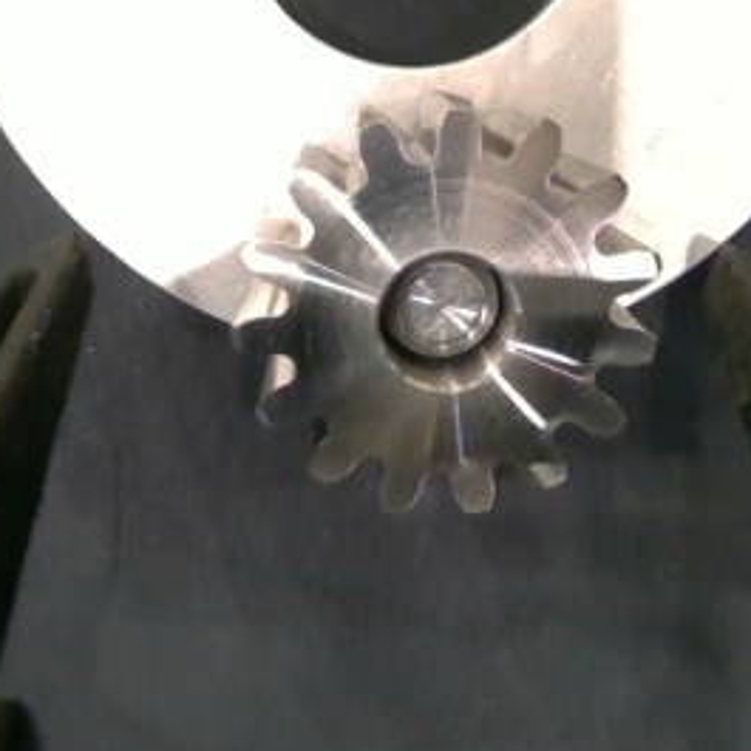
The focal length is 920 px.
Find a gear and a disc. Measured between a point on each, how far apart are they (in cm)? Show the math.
Gear: at (440, 321), depth ≈ 11.0 cm
Disc: at (162, 89), depth ≈ 13.7 cm
Gap across the image ≈ 5.1 cm
Depth gap = 13.7 - 11.0 = 2.7 cm
Total distance = √(gap across the image² + depth gap²) = √(5.1² + 2.7²) = 5.8 cm
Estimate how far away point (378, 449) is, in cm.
11.4
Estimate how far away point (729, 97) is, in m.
0.136
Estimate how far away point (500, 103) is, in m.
0.135
